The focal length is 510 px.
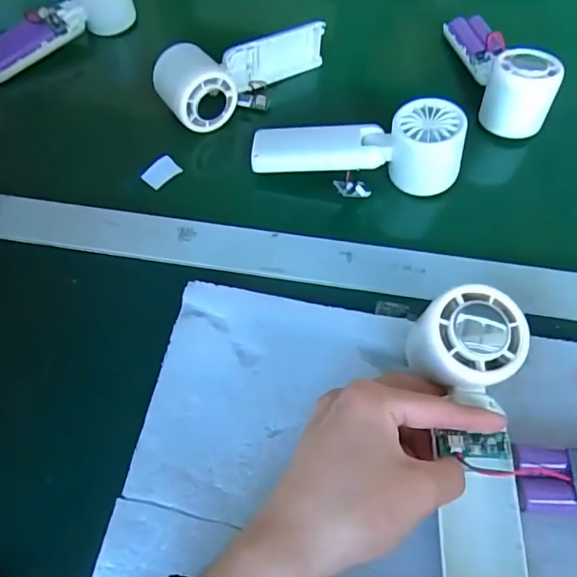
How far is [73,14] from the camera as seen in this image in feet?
1.654

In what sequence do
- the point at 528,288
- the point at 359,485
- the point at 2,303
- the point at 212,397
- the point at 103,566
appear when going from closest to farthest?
1. the point at 359,485
2. the point at 103,566
3. the point at 212,397
4. the point at 528,288
5. the point at 2,303

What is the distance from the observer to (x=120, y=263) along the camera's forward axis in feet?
1.653

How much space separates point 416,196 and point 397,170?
2.9 centimetres

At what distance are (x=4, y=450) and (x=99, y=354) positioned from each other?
118 millimetres

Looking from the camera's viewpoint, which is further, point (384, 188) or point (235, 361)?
point (384, 188)

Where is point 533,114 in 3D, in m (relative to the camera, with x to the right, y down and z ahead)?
(0.211, -0.151, 0.442)

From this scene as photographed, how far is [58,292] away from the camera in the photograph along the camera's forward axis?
450mm

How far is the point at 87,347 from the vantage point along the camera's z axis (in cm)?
47.9

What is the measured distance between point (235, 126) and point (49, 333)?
0.825 ft

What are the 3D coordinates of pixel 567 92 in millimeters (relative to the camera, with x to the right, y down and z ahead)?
(432, -304, 795)

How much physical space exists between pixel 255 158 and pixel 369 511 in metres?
0.286

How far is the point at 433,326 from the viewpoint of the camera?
28.0cm

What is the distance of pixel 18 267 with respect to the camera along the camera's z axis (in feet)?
1.358

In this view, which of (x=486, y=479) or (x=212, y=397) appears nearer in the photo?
(x=486, y=479)

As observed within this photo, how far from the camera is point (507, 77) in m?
0.425

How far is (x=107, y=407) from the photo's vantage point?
493mm

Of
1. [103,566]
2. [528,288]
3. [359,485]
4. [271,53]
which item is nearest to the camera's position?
[359,485]

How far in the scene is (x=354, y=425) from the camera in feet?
0.795

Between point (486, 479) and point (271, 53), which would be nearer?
point (486, 479)

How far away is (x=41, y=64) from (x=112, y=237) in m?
0.252

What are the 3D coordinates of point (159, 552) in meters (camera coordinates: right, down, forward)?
(-0.068, 0.140, 0.271)

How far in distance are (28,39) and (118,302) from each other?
269mm
